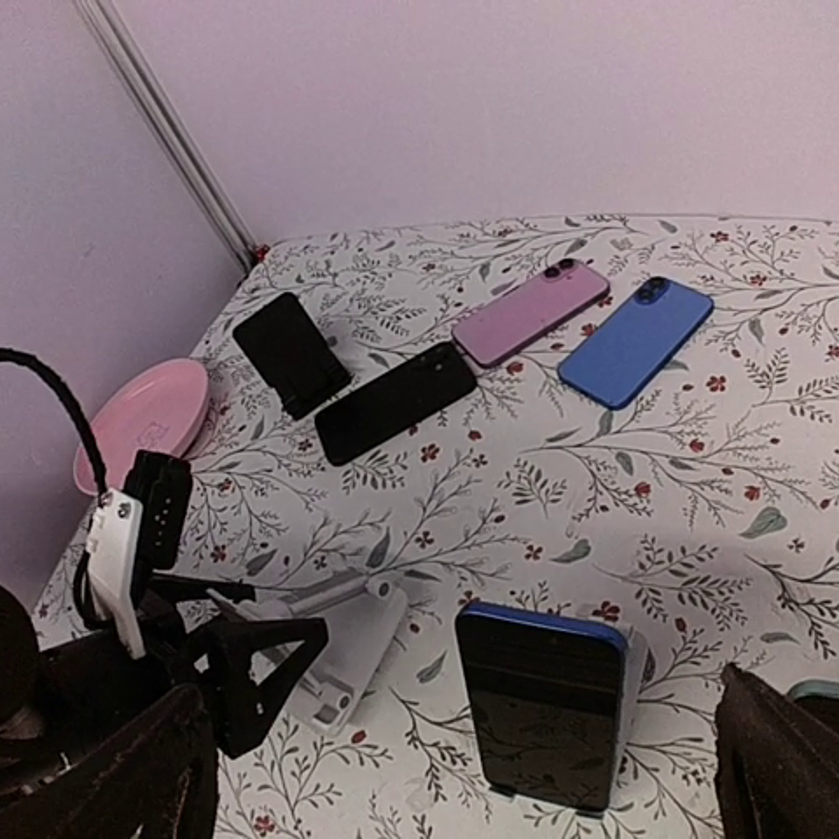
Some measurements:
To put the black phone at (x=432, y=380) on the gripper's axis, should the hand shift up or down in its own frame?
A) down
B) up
A

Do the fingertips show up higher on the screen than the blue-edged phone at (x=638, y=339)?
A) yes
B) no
B

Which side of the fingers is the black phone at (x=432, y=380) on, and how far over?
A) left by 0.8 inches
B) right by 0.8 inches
A

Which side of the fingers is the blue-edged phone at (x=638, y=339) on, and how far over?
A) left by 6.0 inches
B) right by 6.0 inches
B

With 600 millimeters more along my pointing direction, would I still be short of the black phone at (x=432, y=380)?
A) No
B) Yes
A

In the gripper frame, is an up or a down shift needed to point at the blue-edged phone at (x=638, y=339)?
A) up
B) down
B

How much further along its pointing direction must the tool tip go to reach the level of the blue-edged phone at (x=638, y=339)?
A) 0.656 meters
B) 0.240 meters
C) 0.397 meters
C

